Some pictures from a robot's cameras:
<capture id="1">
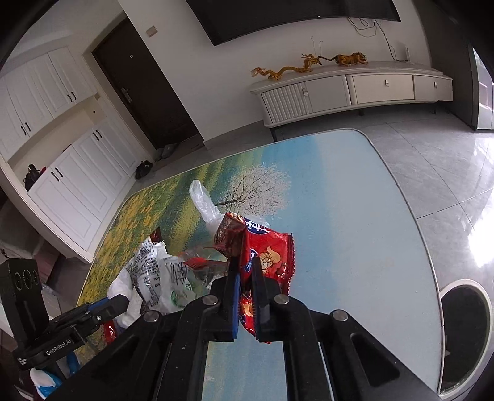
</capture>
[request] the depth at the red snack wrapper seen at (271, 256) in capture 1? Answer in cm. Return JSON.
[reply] {"value_cm": 13.2}
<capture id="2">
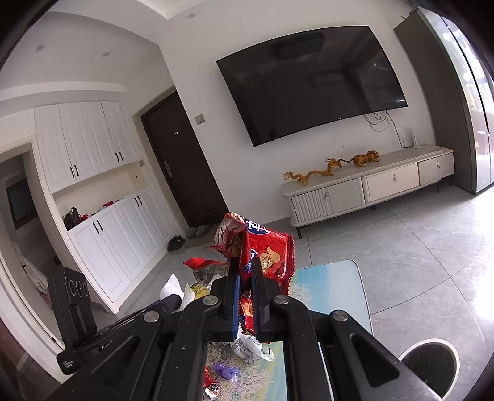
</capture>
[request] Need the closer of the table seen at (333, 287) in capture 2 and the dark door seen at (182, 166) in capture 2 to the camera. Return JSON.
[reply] {"value": "table"}
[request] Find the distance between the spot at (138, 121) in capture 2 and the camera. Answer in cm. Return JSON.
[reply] {"value_cm": 222.1}
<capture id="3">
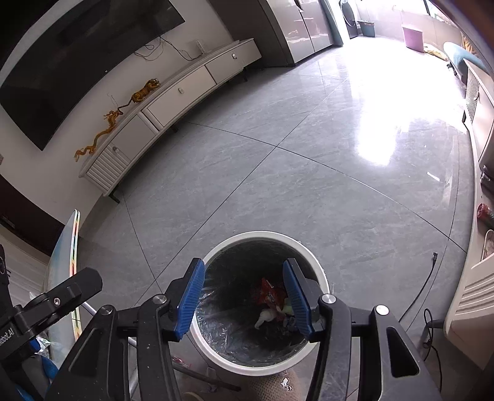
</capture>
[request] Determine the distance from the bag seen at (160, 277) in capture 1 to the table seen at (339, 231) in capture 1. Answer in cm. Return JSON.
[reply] {"value_cm": 17.1}
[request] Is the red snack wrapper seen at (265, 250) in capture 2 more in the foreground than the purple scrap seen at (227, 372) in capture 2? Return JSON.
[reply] {"value": true}
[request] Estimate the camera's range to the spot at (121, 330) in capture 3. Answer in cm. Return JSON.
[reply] {"value_cm": 6.1}
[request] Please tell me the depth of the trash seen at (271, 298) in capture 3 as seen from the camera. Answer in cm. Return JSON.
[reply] {"value_cm": 40.6}
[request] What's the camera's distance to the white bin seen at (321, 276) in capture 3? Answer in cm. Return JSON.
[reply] {"value_cm": 25.5}
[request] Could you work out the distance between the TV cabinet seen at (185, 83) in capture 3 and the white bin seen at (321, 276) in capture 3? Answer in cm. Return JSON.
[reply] {"value_cm": 148.5}
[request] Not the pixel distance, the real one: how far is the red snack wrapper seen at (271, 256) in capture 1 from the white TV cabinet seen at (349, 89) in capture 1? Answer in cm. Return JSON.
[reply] {"value_cm": 132.0}
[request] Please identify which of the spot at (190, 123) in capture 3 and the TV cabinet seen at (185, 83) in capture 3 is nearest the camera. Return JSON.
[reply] {"value": "TV cabinet seen at (185, 83) in capture 3"}
